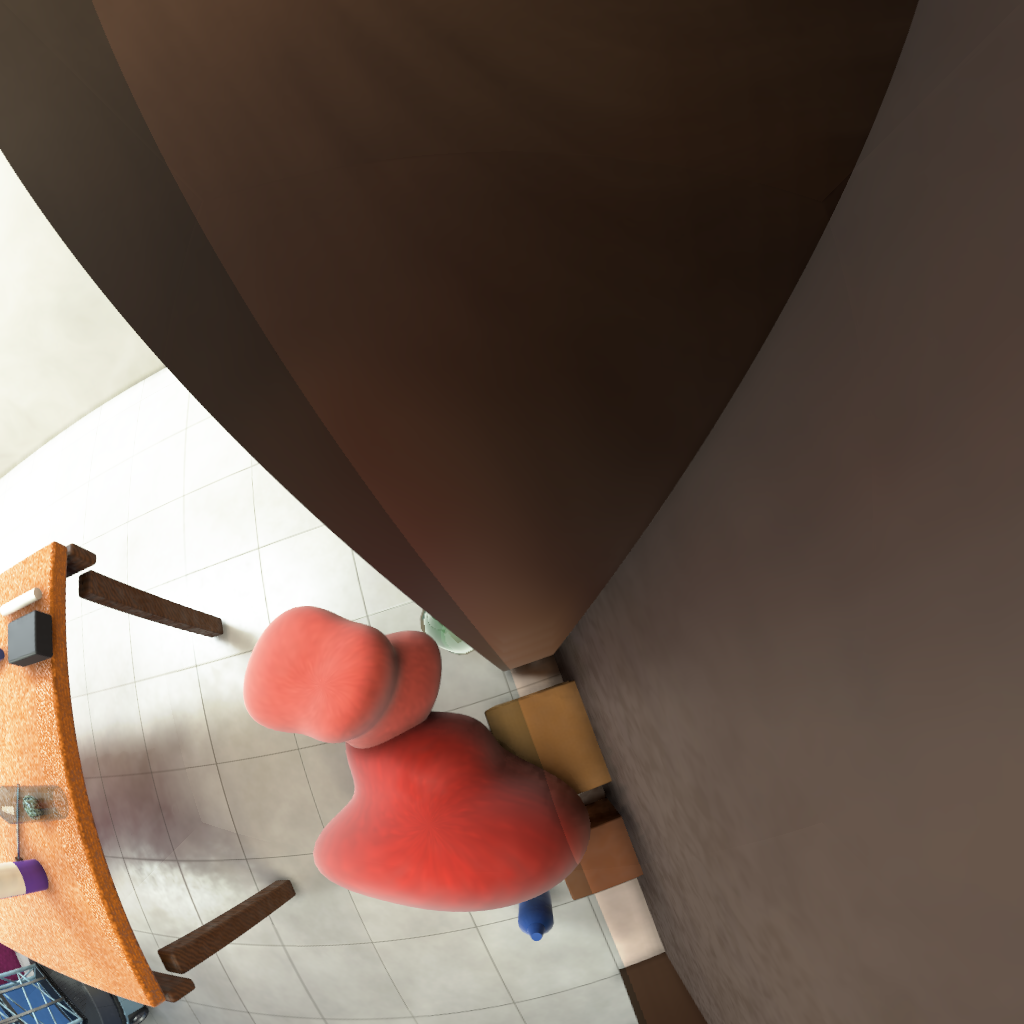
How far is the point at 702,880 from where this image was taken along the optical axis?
358 mm

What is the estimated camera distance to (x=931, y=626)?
0.084 m

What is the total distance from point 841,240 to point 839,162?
0.071 ft

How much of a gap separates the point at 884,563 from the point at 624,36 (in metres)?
0.136

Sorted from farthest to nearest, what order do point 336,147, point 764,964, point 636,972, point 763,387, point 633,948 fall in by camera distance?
point 633,948, point 636,972, point 764,964, point 763,387, point 336,147

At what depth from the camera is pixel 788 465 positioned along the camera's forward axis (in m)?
0.134

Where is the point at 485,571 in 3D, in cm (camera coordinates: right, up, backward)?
(-1.4, -3.2, -24.7)

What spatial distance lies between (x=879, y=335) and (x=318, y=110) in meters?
0.121

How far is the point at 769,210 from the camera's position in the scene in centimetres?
7.4

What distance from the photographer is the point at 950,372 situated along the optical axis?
6.4 cm

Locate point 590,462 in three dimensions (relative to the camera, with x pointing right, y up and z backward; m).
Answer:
(0.029, 0.018, -0.165)

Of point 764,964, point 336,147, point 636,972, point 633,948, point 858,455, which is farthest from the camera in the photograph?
point 633,948

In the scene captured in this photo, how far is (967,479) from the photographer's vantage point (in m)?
0.067

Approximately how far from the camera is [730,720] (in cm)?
23.0

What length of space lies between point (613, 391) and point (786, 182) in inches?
2.93

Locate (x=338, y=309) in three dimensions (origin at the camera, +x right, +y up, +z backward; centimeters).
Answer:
(-3.0, 3.5, -7.1)

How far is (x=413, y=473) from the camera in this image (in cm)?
13.0

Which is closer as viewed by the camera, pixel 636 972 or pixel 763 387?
pixel 763 387

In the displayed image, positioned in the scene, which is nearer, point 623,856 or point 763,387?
point 763,387

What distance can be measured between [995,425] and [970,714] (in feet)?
0.251

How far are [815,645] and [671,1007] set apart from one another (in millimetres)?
1313

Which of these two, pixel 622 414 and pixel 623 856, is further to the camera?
pixel 623 856

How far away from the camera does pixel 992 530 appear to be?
6.2 centimetres
